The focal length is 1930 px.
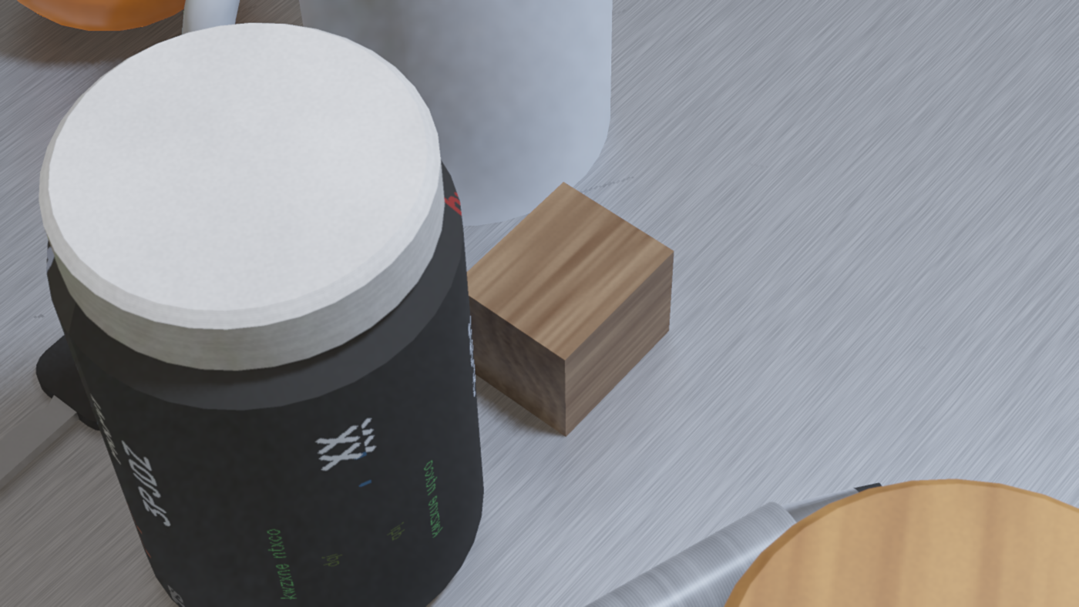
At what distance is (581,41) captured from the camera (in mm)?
414

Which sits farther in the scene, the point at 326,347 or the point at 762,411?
the point at 762,411

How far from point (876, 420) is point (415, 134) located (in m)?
0.14

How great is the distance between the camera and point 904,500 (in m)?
0.25

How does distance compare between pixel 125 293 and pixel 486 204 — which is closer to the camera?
pixel 125 293

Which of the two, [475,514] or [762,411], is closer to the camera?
[475,514]

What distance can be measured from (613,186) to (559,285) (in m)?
0.06

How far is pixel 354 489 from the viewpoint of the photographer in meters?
0.33

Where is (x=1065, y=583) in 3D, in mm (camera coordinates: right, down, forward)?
(66, 35, 242)

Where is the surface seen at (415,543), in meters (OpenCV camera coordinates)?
(-0.023, 0.044, 0.358)

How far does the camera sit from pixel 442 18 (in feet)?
1.28

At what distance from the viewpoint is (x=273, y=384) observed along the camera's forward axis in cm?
30.4

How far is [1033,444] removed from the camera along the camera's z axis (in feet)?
1.33

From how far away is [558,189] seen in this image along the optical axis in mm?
412

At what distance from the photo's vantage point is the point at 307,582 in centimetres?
35.1

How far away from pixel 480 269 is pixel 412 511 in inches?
2.68

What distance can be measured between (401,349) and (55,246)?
57 millimetres
